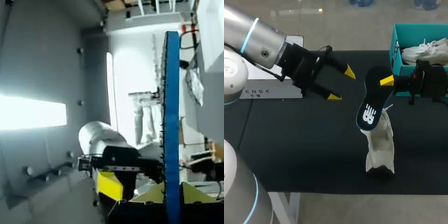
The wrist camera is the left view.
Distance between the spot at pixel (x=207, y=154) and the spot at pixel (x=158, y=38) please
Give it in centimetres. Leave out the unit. 332.1
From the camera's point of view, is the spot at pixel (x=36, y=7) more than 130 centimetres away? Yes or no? Yes.
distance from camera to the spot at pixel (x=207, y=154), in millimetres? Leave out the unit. 3912
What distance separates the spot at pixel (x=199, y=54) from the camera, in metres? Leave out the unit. 1.199
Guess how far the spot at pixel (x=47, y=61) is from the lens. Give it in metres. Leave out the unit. 3.587
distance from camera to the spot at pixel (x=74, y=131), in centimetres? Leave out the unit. 449.3
